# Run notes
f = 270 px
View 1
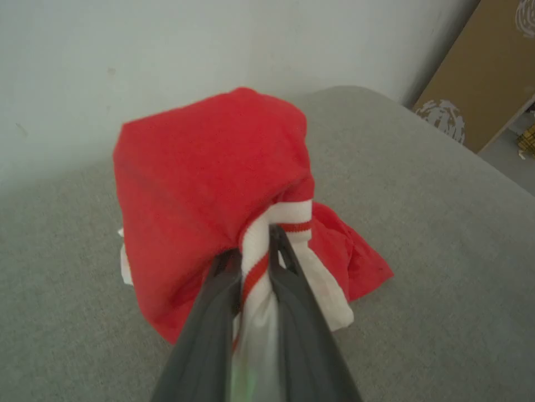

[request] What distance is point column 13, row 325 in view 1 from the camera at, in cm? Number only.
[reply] 18.9
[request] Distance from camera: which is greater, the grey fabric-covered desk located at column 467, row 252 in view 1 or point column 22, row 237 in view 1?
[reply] grey fabric-covered desk located at column 467, row 252 in view 1
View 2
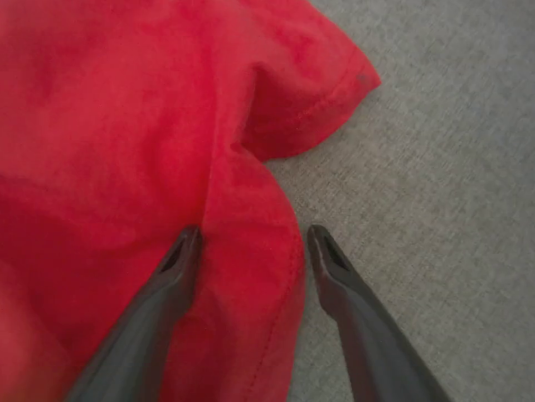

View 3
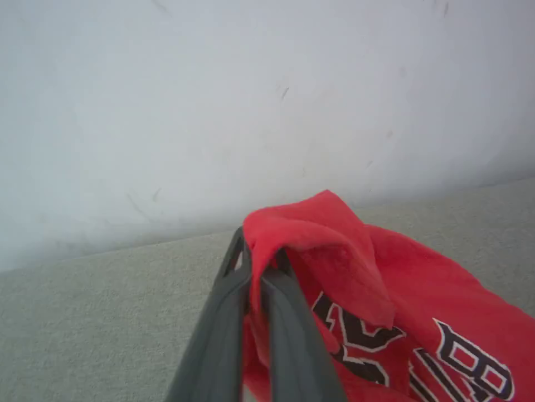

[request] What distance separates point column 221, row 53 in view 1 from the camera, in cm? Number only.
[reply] 40.2
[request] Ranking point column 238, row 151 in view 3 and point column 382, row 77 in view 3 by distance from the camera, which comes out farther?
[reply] point column 238, row 151 in view 3
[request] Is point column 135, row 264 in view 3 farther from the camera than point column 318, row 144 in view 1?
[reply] No.
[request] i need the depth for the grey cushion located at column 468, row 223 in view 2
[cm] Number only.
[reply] 11.6
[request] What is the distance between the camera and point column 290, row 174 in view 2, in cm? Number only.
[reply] 11.1
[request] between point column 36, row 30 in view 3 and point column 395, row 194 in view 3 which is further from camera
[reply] point column 395, row 194 in view 3
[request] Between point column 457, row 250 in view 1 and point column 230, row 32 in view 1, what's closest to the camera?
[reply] point column 457, row 250 in view 1
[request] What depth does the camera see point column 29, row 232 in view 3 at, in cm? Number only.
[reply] 43.4
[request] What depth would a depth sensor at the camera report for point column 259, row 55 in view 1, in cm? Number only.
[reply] 44.1
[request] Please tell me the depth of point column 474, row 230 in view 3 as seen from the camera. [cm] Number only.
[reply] 34.4
